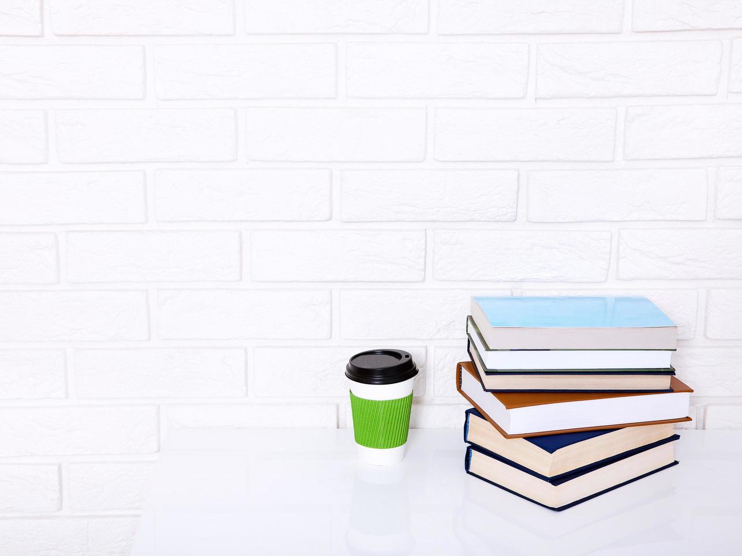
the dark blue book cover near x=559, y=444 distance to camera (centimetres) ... 104.2
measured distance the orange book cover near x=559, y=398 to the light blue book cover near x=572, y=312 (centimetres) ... 11.8
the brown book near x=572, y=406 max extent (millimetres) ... 241
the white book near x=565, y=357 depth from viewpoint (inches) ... 42.7
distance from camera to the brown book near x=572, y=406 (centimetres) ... 106.8
